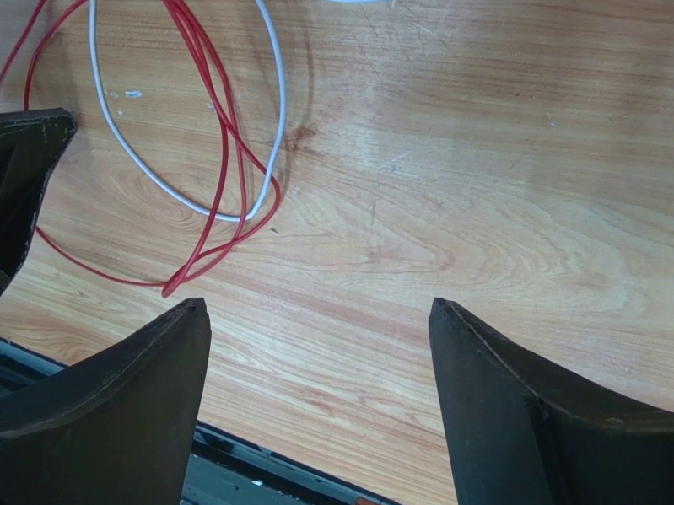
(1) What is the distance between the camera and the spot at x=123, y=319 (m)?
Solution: 0.315m.
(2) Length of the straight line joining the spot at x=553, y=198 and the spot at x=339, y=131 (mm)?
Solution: 73mm.
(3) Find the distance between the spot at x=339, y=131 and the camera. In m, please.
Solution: 0.187m.
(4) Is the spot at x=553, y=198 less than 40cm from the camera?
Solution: Yep.
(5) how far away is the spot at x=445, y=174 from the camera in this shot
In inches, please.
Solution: 7.1in.
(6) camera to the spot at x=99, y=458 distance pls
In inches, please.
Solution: 3.0in.
